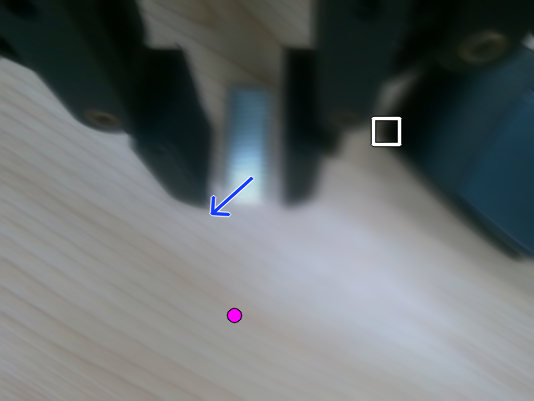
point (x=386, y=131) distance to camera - 0.113 m
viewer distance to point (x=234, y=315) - 0.131 m
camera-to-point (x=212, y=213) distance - 0.125 m
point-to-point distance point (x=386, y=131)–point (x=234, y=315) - 0.082 m
